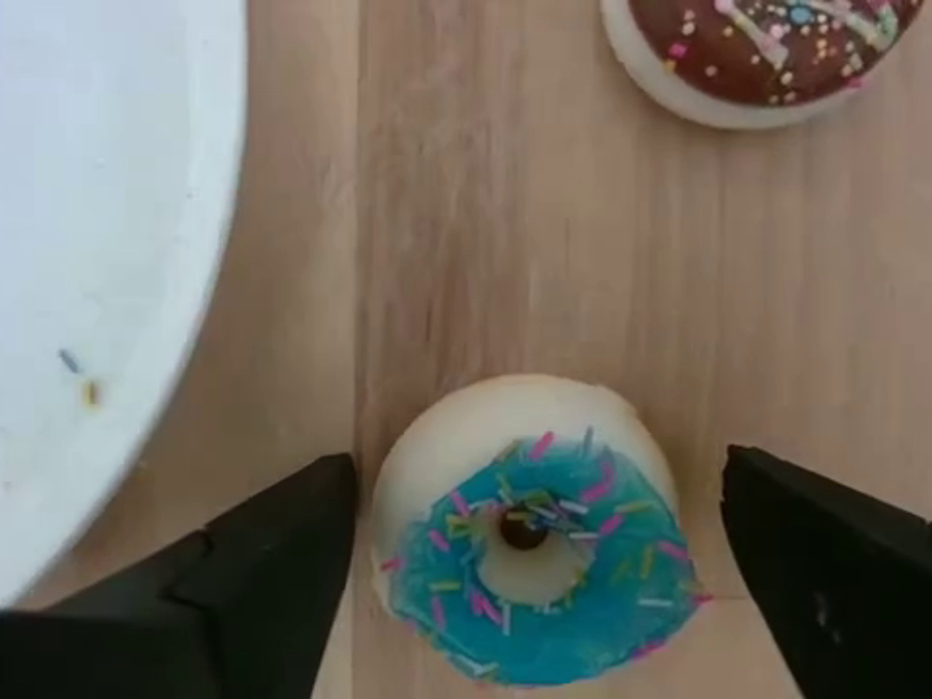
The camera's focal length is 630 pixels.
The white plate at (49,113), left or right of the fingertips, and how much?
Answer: Left by 6.9 cm.
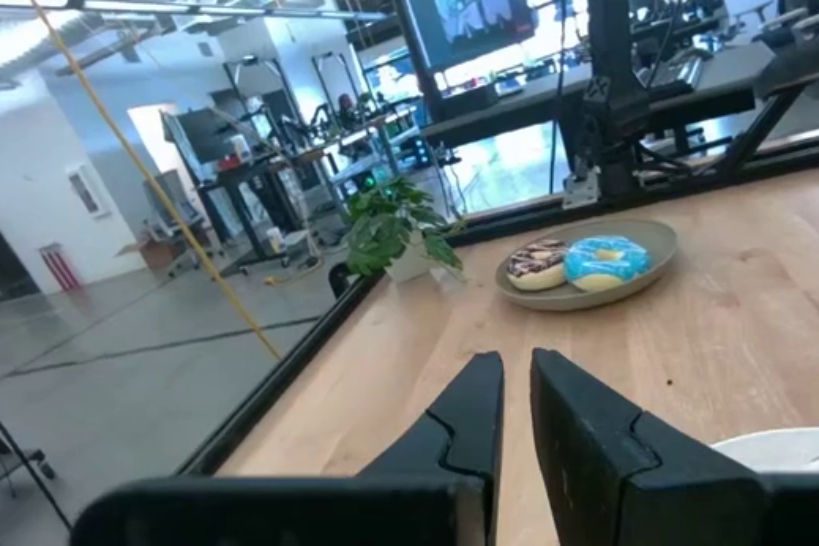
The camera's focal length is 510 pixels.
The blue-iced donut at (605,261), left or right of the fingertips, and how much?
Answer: Right by 12.6 cm.
